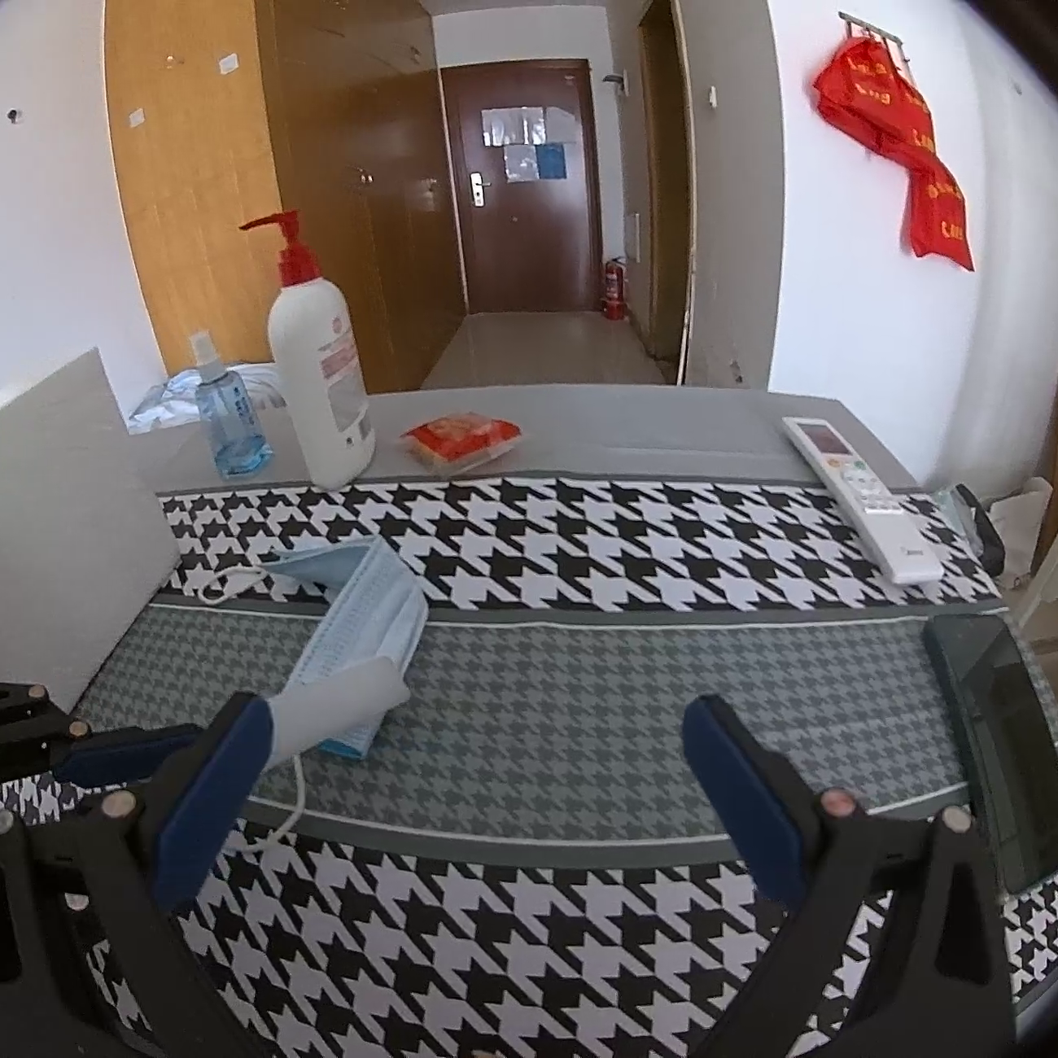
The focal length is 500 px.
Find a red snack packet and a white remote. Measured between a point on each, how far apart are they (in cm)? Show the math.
Red snack packet: pixel (450, 446), depth: about 33.7 cm
White remote: pixel (871, 504), depth: about 24.7 cm
Gap in the image plane: about 27.6 cm
Depth gap = 33.7 - 24.7 = 9.0 cm
Straight-line distance = sqrt(gap in the image plane^2 + depth gap^2) = sqrt(27.6^2 + 9.0^2) = 29.0 cm
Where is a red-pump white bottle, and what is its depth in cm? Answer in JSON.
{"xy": [310, 328], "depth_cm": 28.0}
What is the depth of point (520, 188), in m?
2.838
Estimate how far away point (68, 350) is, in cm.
96.4
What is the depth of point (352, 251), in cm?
151.9
